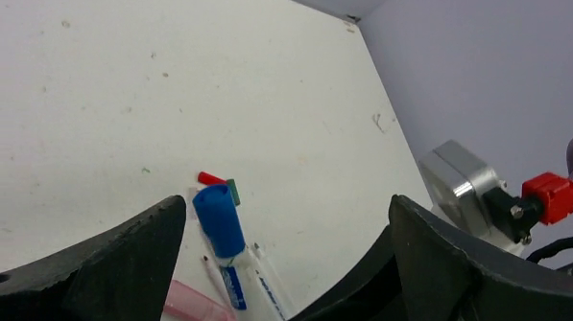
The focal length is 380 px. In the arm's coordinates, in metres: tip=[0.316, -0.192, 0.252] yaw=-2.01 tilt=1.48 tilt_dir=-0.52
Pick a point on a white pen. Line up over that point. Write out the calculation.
White pen: pixel (214, 205)
Spot straight below the gripper: (245, 227)
Gap right in the picture ≈ -0.018 m
Gap up in the picture ≈ 0.004 m
Picture right, in the arm's axes = (cos(yaw), sin(yaw)) = (cos(-2.01), sin(-2.01)) = (-0.425, -0.905)
Picture up, in the arm's axes = (-sin(yaw), cos(yaw)) = (0.905, -0.425)
Move = gap right · picture right + gap up · picture up = -0.018 · (-0.425, -0.905) + 0.004 · (0.905, -0.425) = (0.011, 0.015) m
New position = tip + move = (0.316, -0.192) + (0.011, 0.015) = (0.327, -0.177) m
Distance to move = √(0.011² + 0.015²) = 0.019 m
Lined up to begin with (within 0.02 m)? 0.019 < 0.02, so yes
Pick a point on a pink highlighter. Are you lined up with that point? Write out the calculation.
Pink highlighter: pixel (186, 305)
Spot straight below the gripper: (245, 227)
Gap right in the picture ≈ 0.072 m, after correcting for the viewing angle (in raw pixels, the point is left of the landing spot)
Gap up in the picture ≈ 0.007 m, after correcting for the viewing angle (in raw pixels, the point is below the landing spot)
Picture right, in the arm's axes = (cos(yaw), sin(yaw)) = (cos(-2.01), sin(-2.01)) = (-0.425, -0.905)
Picture up, in the arm's axes = (-sin(yaw), cos(yaw)) = (0.905, -0.425)
Move = gap right · picture right + gap up · picture up = 0.072 · (-0.425, -0.905) + 0.007 · (0.905, -0.425) = (-0.024, -0.068) m
New position = tip + move = (0.316, -0.192) + (-0.024, -0.068) = (0.292, -0.260) m
Distance to move = √((-0.024)² + (-0.068)²) = 0.072 m
Lined up (within 0.02 m)? 0.072 ≥ 0.02, so no
